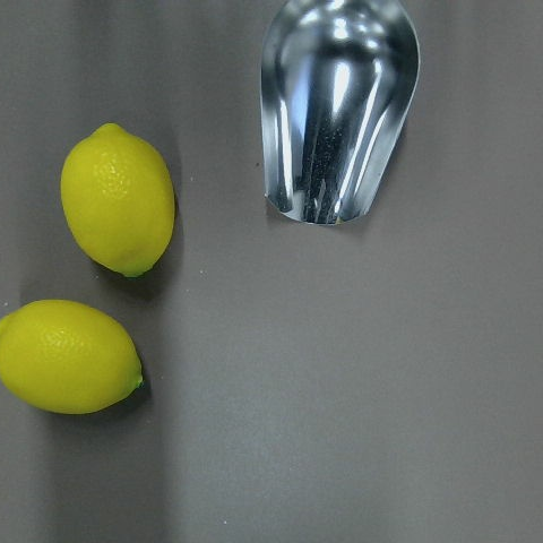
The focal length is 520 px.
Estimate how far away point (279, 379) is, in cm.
37.4
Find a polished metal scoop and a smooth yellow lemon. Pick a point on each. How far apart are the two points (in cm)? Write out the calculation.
Polished metal scoop: at (339, 65), depth ≈ 32.9 cm
Smooth yellow lemon: at (66, 356), depth ≈ 30.5 cm
Gap across the image ≈ 24.2 cm
Depth gap = 32.9 - 30.5 = 2.4 cm
Total distance = sqrt(gap across the image^2 + depth gap^2) = sqrt(24.2^2 + 2.4^2) = 24.3 cm
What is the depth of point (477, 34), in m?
0.360
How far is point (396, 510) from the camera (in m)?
0.386
